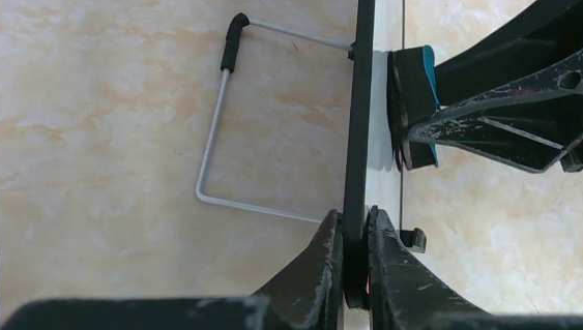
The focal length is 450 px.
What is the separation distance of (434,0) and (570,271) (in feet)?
0.98

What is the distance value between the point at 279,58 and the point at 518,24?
0.661 feet

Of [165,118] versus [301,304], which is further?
[165,118]

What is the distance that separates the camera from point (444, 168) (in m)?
0.38

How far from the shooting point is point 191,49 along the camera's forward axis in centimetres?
34.5

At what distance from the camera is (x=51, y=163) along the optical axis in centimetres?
29.0

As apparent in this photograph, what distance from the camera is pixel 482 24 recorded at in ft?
1.50

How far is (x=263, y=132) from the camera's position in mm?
338

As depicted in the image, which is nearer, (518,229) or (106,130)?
(106,130)

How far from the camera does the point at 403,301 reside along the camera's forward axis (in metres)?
0.07

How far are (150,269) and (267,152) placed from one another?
110 mm

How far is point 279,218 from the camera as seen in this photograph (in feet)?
1.04

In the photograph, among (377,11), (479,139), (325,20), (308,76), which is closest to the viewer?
(377,11)

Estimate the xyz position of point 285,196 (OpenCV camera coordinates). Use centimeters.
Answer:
(-0.3, 2.2, 32.5)

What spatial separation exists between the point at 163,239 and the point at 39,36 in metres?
0.16

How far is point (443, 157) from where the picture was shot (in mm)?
380

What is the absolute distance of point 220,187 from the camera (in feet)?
1.03

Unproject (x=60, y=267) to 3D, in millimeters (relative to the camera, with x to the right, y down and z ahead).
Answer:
(-129, 58, 272)

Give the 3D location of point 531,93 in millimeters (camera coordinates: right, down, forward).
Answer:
(107, -32, 186)

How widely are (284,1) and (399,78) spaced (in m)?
0.20

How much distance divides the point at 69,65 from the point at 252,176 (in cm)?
13.8

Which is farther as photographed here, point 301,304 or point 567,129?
point 567,129

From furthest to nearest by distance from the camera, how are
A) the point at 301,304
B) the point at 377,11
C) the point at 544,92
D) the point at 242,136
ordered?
the point at 242,136, the point at 544,92, the point at 377,11, the point at 301,304
